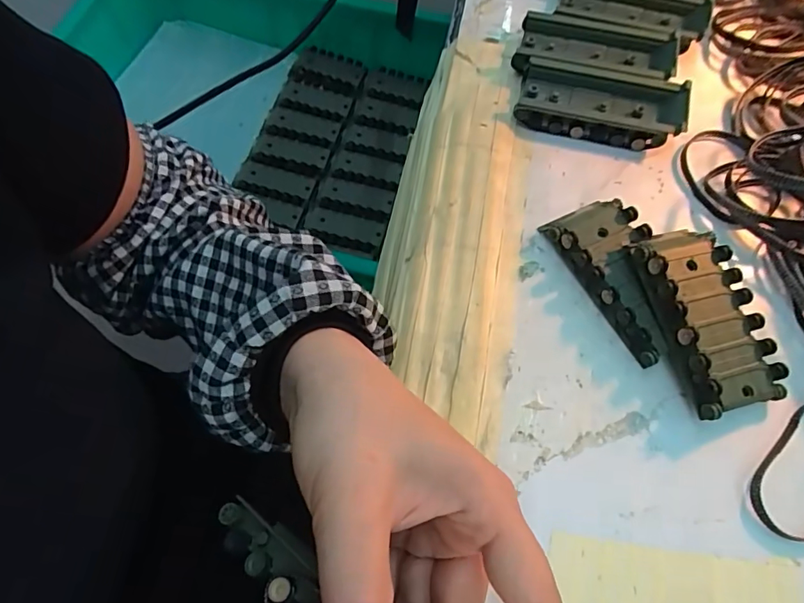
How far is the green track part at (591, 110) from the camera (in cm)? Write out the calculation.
Endpoints: (520, 90), (688, 121)
Actual span ≈ 10.6 cm
Span in the image = √((688 − 520)² + (121 − 90)²) = 171 px
Focal length ≈ 490 px
Distance from the camera = focal length × actual span ÷ span in the image = 490 × 10.6 ÷ 171 = 30.4 cm
